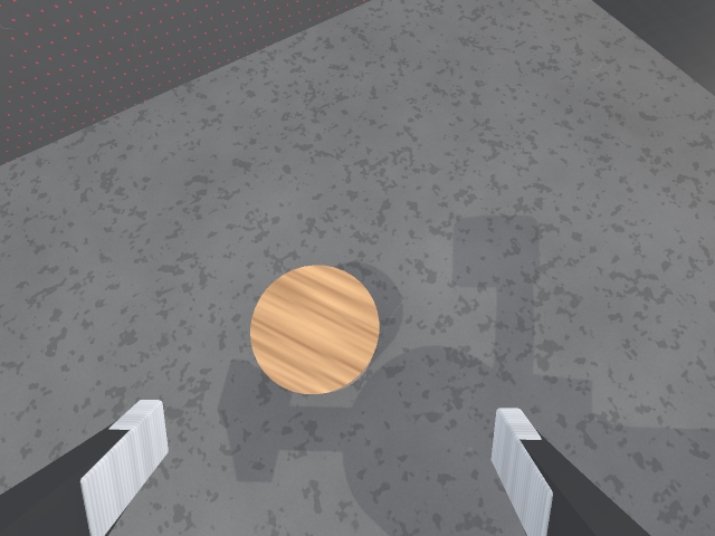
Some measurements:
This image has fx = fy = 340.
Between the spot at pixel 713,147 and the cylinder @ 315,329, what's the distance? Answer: 226 mm
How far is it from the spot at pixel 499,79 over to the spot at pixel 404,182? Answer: 89 mm
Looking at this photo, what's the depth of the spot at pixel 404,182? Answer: 172 mm
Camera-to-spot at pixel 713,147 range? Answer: 177 mm
